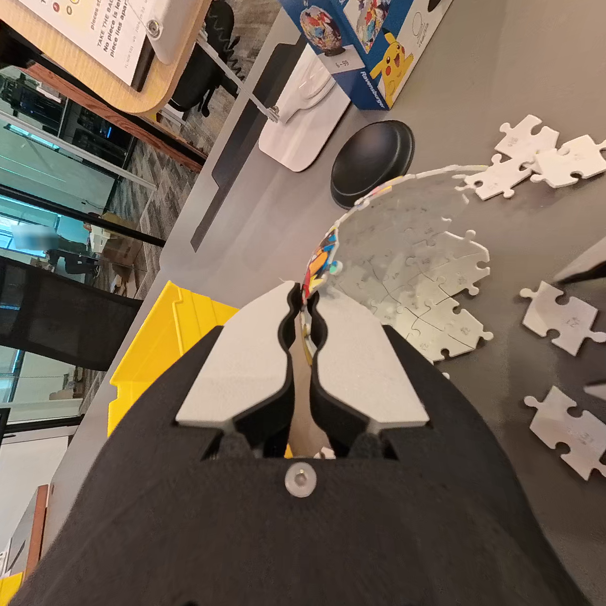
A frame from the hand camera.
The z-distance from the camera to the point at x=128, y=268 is 366.0 cm.
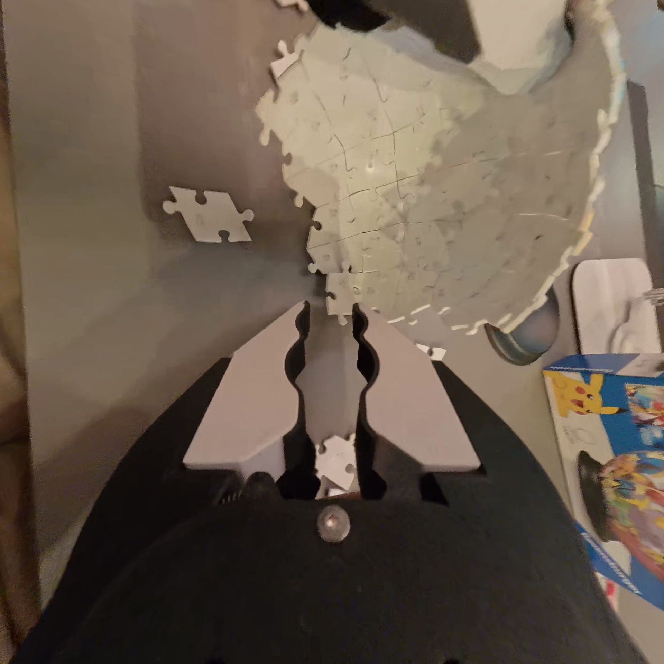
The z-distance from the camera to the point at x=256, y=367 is 9.0 cm.
